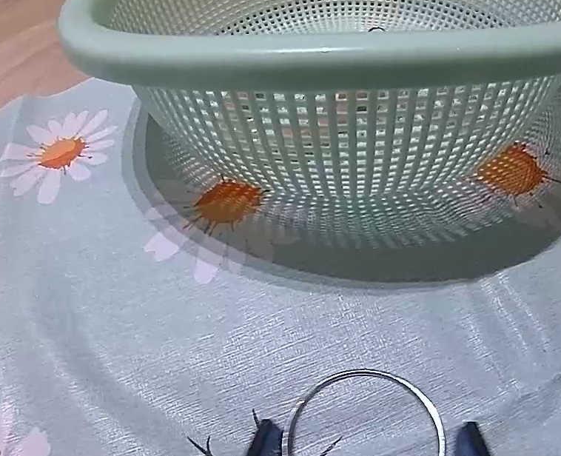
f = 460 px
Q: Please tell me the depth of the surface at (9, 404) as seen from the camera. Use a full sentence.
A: From the lens, the surface at (9, 404) is about 12.6 cm away.
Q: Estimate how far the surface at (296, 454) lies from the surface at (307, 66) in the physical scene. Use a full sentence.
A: The surface at (307, 66) and the surface at (296, 454) sit about 9.0 cm from each other.
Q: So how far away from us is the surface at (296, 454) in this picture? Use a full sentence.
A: The surface at (296, 454) is at a depth of 10.5 cm.
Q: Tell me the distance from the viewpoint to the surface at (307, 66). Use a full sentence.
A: The z-distance from the camera to the surface at (307, 66) is 8.4 cm.
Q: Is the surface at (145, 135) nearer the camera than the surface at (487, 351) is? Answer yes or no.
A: No.
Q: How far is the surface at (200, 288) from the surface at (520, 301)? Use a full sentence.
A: The vector from the surface at (200, 288) to the surface at (520, 301) has a length of 9.9 cm.
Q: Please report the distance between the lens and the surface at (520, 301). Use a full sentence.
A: The estimated depth of the surface at (520, 301) from the camera is 12.3 cm.
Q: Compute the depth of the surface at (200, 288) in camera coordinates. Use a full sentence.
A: In this image, the depth of the surface at (200, 288) is roughly 14.2 cm.
